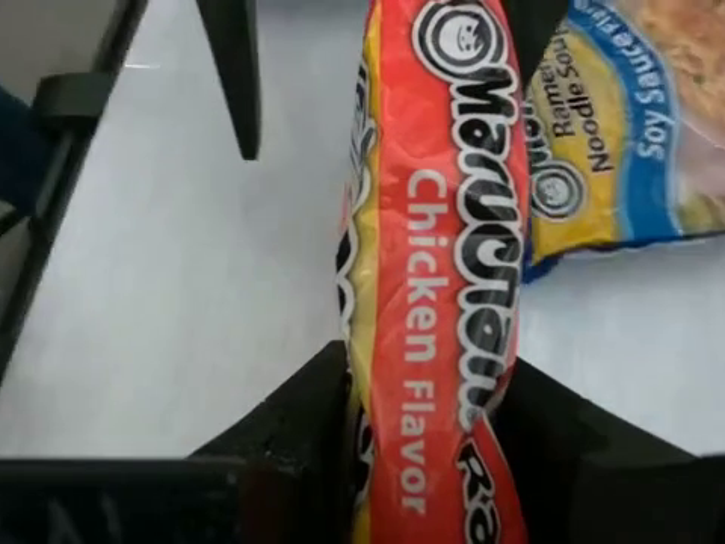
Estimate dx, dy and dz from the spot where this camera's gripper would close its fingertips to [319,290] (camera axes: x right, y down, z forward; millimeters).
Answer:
(-26, -11, 91)

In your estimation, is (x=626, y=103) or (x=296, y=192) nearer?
(x=626, y=103)

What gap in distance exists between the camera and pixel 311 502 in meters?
0.06

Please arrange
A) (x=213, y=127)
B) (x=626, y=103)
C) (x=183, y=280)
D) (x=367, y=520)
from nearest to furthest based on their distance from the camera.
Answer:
1. (x=367, y=520)
2. (x=626, y=103)
3. (x=183, y=280)
4. (x=213, y=127)

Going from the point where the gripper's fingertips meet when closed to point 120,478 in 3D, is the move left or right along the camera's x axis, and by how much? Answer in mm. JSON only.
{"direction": "left", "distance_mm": 26}

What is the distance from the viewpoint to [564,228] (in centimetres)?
17.2

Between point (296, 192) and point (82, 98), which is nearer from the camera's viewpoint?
point (296, 192)

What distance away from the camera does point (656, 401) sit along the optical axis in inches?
7.06

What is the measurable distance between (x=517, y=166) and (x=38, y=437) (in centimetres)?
20.1

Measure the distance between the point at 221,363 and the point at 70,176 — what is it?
0.12m

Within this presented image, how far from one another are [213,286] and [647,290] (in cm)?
17.5

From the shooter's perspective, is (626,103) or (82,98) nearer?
(626,103)

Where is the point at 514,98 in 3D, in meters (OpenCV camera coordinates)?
(0.024, -0.027, 0.077)

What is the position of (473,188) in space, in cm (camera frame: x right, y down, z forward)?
(1.6, -1.2, 7.3)

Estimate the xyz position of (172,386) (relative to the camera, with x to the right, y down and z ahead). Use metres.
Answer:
(-0.075, 0.045, 0.190)

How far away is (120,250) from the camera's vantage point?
0.21 m

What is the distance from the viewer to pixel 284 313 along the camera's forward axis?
19.8 centimetres

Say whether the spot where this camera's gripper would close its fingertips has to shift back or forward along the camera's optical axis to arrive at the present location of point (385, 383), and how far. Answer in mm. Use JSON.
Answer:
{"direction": "back", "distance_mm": 40}

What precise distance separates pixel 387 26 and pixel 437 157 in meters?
0.02

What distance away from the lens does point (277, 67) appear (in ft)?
0.79

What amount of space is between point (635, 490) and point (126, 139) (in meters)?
0.25

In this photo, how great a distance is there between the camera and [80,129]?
23.7cm

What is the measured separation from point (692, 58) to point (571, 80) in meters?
0.04

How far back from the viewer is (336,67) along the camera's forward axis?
23.9cm

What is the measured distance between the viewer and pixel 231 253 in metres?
0.21

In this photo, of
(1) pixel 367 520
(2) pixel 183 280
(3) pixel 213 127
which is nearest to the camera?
(1) pixel 367 520

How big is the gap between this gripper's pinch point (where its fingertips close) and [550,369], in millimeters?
100
